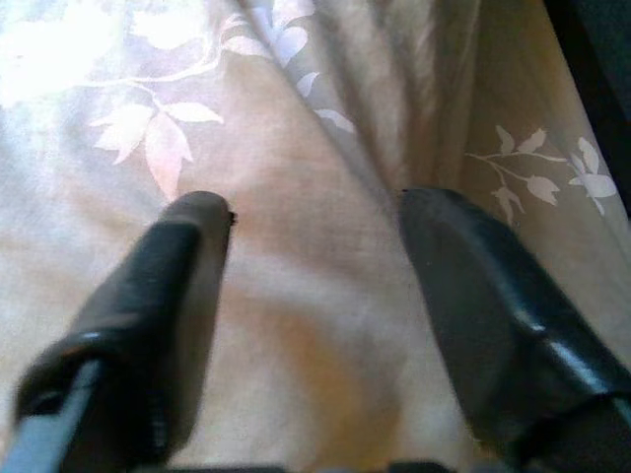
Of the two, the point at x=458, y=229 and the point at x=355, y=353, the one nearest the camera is the point at x=458, y=229.
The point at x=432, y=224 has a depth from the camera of 8.4 centimeters.
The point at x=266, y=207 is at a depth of 12.9 centimeters.
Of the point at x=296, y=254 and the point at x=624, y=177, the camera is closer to the point at x=296, y=254.
